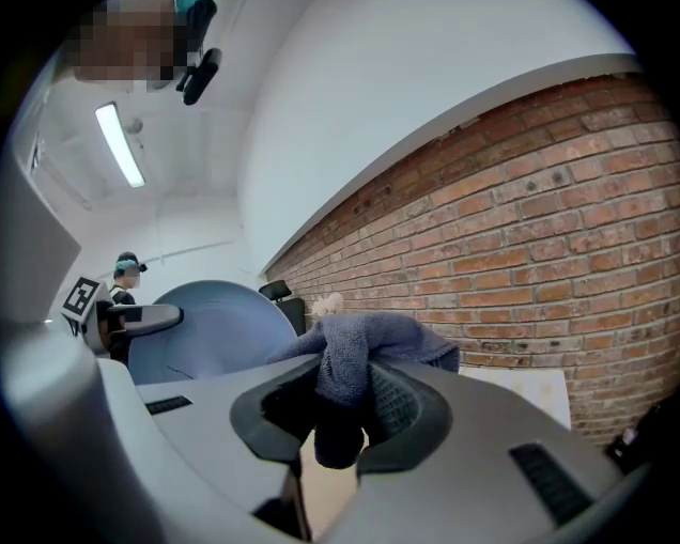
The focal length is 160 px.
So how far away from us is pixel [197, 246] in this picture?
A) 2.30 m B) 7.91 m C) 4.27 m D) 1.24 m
A
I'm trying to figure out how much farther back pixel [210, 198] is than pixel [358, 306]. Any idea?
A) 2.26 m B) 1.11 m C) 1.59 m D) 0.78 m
C
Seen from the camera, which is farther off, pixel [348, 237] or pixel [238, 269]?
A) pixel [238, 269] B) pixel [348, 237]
A
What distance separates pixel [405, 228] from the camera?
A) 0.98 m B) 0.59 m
B
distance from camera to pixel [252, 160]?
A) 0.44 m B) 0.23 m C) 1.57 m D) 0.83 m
C
